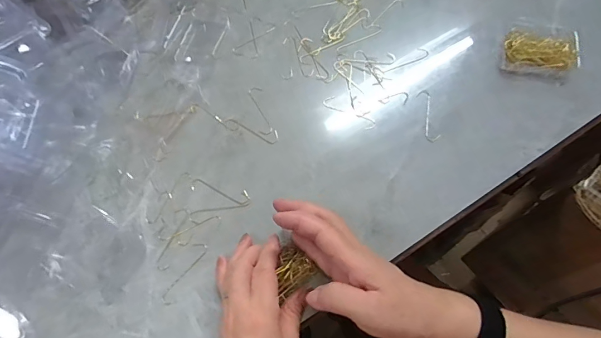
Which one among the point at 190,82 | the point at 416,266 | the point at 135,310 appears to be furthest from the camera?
the point at 416,266

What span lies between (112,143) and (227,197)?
0.495 ft

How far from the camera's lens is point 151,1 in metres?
0.506

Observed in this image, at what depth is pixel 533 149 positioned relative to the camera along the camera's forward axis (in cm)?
40.2

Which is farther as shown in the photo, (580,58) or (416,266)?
(416,266)

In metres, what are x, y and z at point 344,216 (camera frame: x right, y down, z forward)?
(0.043, 0.047, 0.387)

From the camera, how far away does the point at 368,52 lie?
18.41 inches

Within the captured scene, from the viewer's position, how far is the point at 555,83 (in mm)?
427

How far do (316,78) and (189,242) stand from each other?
0.230 m

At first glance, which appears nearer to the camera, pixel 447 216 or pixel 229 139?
pixel 447 216

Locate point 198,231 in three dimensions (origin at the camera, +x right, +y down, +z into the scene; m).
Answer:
(-0.102, 0.063, 0.391)

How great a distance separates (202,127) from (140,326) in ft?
0.694

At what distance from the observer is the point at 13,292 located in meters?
0.380

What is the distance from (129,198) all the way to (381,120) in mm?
281

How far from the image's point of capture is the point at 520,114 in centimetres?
41.9

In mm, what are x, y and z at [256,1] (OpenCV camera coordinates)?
(-58, -217, 517)

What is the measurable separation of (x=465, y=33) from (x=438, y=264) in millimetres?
820

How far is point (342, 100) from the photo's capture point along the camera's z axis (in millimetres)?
440

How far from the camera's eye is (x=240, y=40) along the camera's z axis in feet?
1.609

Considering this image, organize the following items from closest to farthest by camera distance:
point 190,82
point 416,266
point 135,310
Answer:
point 135,310 → point 190,82 → point 416,266

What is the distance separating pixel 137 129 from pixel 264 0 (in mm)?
234

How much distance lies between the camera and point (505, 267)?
0.739 m
